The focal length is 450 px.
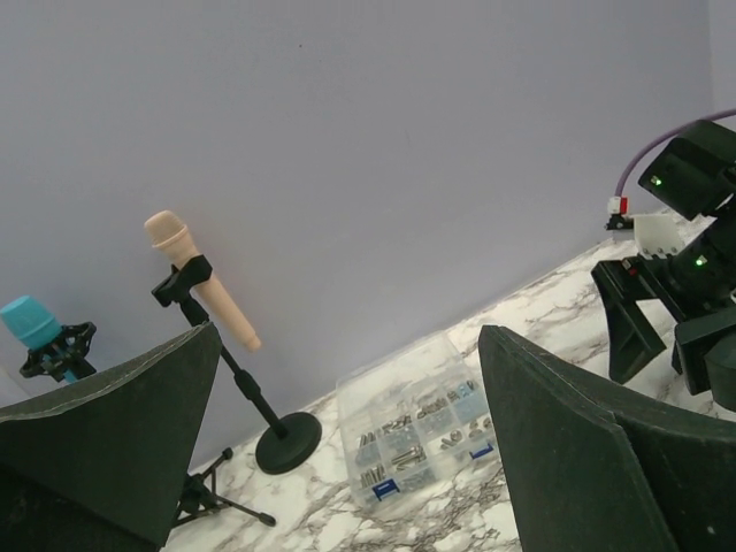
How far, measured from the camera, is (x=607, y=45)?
2.278 feet

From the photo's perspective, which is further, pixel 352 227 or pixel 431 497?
pixel 352 227

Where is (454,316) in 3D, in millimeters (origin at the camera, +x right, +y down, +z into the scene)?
(147, 62, 791)

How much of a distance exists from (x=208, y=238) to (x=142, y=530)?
0.58 m

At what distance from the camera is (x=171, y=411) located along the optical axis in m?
0.11

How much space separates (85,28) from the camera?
51.9cm

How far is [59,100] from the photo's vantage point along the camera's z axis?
535 mm

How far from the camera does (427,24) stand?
2.020 feet

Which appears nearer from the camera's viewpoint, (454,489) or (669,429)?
(669,429)

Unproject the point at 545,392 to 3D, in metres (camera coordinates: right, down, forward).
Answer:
(0.037, 0.024, 0.096)

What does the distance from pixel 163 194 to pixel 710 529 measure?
0.65 metres

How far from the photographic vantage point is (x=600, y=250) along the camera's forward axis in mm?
793

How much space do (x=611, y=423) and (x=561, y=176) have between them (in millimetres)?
764

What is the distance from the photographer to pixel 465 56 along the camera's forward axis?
644 millimetres

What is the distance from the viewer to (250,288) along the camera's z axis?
26.71 inches

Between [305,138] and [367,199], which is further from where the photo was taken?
[367,199]

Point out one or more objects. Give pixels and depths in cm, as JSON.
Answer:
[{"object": "back wall", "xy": [334, 311], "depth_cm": 72.8}]

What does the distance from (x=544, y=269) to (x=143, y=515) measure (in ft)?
2.62
